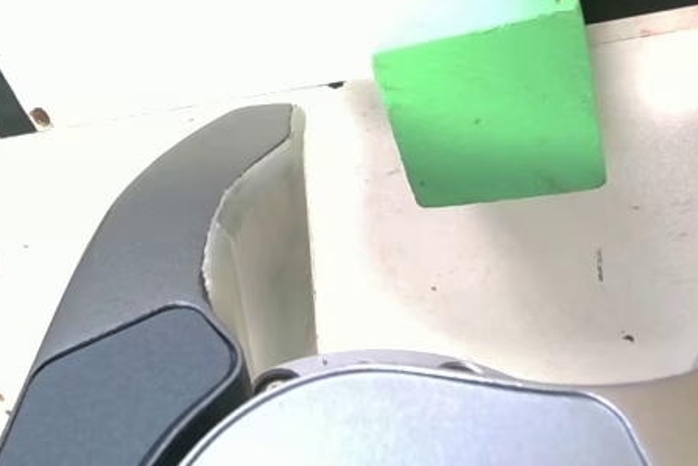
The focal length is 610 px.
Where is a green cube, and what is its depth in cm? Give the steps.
Location: (485, 80)
Opposite edges: (385, 105), (589, 67)
Size in pixels = sqrt((589 - 385)**2 + (105 - 67)**2) = 208 px
Actual size ~ 3.9 cm
Depth = focal length * actual size / size in pixels = 610 * 3.9 / 208 = 11.4 cm
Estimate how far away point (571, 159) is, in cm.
12.2
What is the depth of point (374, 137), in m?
0.18
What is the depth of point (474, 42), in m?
0.12
